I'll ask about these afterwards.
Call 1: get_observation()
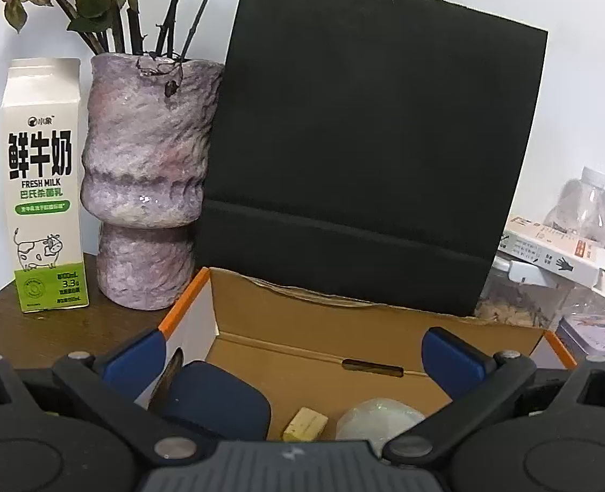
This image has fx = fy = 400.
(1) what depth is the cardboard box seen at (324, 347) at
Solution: 0.355 meters
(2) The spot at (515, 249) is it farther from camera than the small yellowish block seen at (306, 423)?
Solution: Yes
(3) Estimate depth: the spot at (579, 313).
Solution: 0.393 meters
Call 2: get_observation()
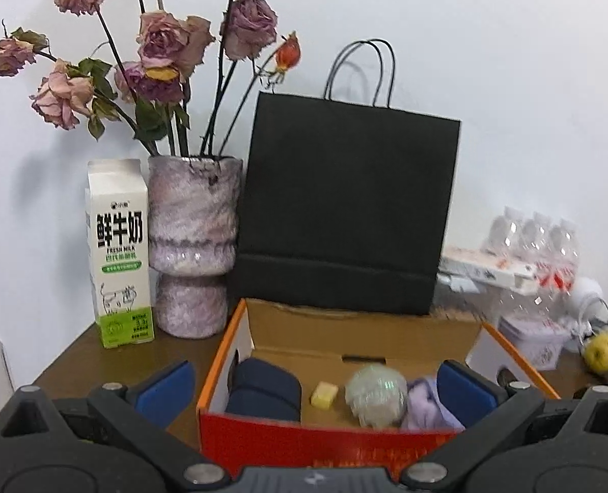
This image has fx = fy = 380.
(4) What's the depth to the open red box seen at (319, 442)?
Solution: 0.249 meters
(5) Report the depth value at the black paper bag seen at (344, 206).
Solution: 0.454 meters
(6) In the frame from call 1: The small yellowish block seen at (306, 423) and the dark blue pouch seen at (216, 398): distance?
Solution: 0.070 meters
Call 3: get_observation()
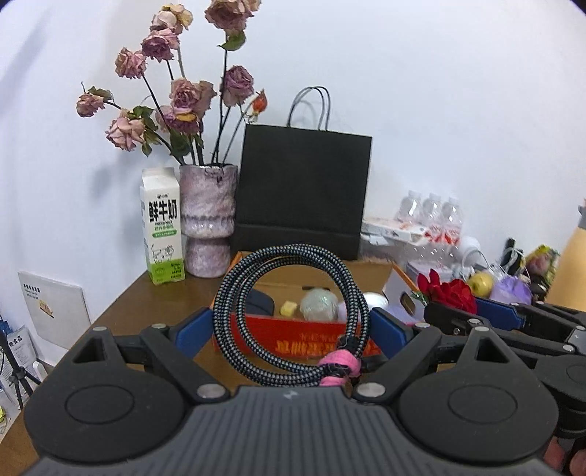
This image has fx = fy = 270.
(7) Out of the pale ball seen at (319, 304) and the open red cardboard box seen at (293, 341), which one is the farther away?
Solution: The pale ball
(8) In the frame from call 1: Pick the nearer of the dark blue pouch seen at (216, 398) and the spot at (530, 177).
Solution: The dark blue pouch seen at (216, 398)
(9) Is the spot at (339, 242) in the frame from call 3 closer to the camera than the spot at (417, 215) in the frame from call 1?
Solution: No
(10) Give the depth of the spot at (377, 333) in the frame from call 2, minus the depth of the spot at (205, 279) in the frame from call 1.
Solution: 0.149 meters
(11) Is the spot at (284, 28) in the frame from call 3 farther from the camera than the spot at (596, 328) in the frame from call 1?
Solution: Yes
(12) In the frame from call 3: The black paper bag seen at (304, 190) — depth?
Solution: 0.524 meters
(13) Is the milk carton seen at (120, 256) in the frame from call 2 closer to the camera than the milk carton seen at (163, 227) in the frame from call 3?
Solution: Yes
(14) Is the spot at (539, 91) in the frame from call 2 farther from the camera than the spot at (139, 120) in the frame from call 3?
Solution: Yes
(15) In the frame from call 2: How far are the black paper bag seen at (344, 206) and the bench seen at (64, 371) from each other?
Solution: 0.393 meters
